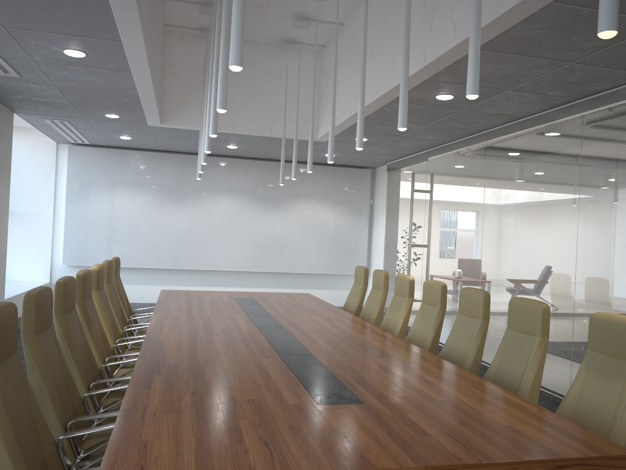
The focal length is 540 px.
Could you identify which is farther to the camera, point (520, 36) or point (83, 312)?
point (83, 312)

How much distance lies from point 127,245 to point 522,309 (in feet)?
30.0

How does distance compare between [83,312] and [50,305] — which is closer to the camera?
[50,305]

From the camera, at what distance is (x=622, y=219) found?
553 centimetres

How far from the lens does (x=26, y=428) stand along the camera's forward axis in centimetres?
264

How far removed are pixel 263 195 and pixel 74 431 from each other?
9405mm

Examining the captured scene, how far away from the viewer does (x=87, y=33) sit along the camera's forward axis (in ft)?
15.8

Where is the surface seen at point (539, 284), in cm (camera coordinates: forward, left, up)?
(676, -282, -62)

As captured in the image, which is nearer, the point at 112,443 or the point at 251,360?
the point at 112,443

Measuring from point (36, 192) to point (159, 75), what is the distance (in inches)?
201

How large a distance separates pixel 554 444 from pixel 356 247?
33.4 ft

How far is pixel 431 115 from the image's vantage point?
725 cm

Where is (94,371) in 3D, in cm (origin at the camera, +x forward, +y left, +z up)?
(436, 176, -110)

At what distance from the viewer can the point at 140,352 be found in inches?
157

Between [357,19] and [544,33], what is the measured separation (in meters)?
3.57

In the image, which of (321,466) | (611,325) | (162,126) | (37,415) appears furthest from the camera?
(162,126)

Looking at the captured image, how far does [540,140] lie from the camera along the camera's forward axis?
6880 millimetres

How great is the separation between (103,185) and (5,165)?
3205 millimetres

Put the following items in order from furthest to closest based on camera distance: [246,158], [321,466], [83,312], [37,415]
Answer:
[246,158] → [83,312] → [37,415] → [321,466]

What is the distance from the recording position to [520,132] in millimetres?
7290

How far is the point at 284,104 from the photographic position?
8.89m

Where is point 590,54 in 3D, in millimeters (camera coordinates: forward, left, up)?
(4726, -2417, 1569)

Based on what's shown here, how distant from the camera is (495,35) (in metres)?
4.36
